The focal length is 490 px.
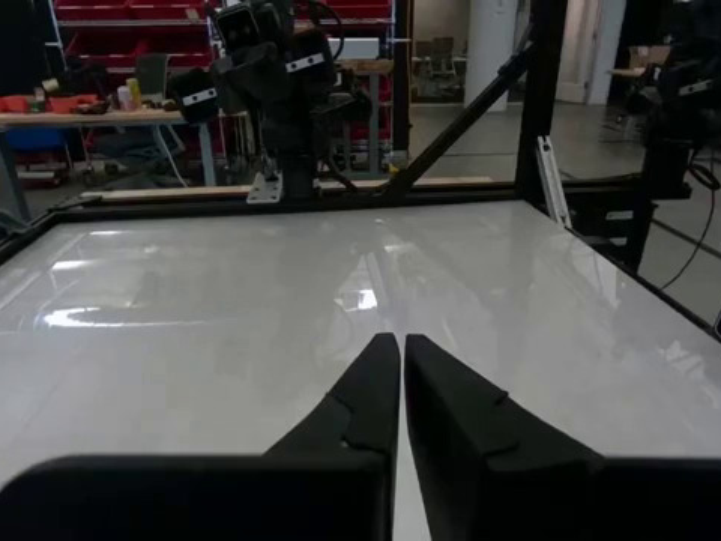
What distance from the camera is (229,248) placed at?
63.3cm

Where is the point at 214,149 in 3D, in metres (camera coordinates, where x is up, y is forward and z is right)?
(0.762, 3.071, -0.924)

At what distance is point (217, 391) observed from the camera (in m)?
0.376

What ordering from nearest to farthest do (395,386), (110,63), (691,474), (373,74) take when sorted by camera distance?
(691,474) < (395,386) < (373,74) < (110,63)

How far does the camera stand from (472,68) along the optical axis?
5.184 metres

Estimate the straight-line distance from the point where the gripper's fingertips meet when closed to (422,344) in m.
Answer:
0.012

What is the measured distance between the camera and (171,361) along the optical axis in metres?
0.412

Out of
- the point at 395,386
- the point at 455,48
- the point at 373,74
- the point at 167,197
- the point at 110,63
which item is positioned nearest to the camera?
the point at 395,386

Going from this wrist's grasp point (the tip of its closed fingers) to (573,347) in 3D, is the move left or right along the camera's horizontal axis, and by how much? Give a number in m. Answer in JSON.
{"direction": "right", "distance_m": 0.173}

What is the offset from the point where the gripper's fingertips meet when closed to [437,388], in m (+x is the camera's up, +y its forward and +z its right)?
(0.001, -0.030, 0.002)

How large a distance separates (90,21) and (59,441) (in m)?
4.333

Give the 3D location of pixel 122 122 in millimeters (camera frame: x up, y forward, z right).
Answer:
(787, 2579, -1266)

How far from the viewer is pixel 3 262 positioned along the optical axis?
1.978 feet

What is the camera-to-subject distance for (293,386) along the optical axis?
1.246 ft

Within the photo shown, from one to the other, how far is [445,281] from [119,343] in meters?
0.330

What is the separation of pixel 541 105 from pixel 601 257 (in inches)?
10.80

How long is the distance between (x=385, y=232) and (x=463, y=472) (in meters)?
0.610

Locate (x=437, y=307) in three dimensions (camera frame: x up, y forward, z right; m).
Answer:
(-0.037, 0.483, 0.077)

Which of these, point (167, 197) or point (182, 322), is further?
point (167, 197)

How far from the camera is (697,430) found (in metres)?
0.327

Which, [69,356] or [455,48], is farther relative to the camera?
[455,48]

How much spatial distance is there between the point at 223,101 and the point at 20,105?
2833 millimetres

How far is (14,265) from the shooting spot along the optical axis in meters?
0.594

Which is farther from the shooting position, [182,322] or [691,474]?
[182,322]

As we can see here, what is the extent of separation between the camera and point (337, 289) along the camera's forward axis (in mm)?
525

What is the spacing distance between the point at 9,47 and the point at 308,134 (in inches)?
165.97

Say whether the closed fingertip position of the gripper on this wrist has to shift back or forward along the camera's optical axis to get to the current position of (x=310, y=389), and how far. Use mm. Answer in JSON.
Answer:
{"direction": "forward", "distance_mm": 266}
